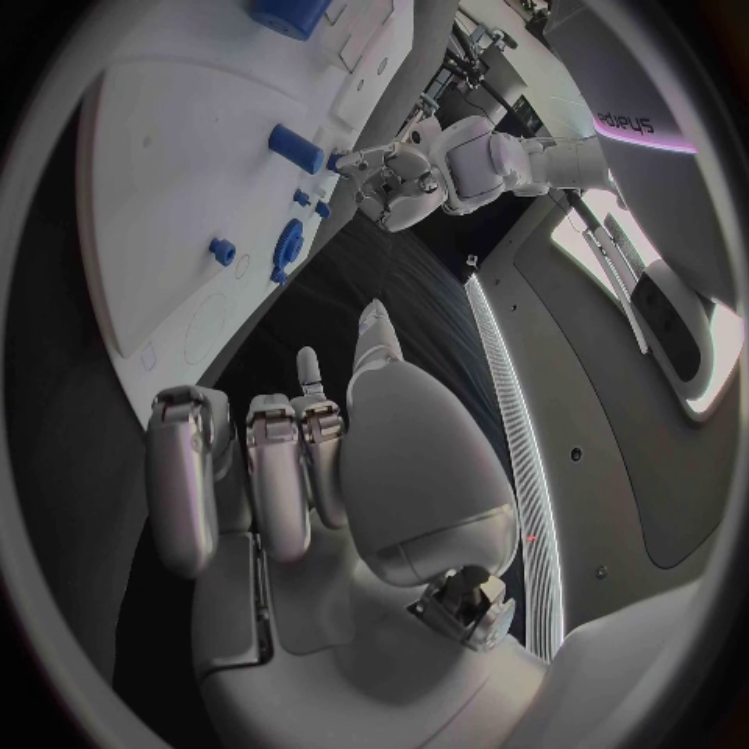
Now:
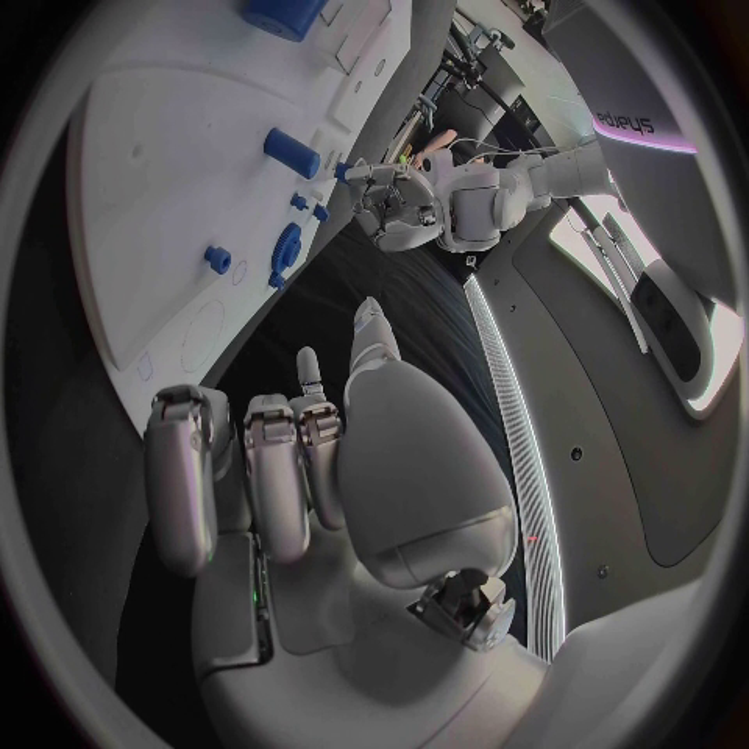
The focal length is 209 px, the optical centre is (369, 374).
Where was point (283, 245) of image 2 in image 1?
[285, 241]
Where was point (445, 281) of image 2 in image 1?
[446, 280]
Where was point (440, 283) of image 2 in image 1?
[441, 282]
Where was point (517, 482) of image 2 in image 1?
[517, 484]
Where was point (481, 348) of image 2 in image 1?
[481, 348]
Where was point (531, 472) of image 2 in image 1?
[531, 473]
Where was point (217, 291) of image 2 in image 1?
[221, 283]
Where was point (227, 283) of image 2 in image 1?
[230, 276]
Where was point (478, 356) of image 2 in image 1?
[478, 355]
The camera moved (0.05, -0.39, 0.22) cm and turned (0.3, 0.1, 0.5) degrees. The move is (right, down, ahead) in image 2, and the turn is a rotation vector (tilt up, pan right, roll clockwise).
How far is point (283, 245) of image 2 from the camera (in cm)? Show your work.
Match in image 1: (285, 241)
Lens distortion: too large to triangulate
Estimated depth ~ 23.1 cm
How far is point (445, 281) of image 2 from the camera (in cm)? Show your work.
Match in image 1: (446, 280)
Lens distortion: too large to triangulate
Estimated depth ~ 262.5 cm
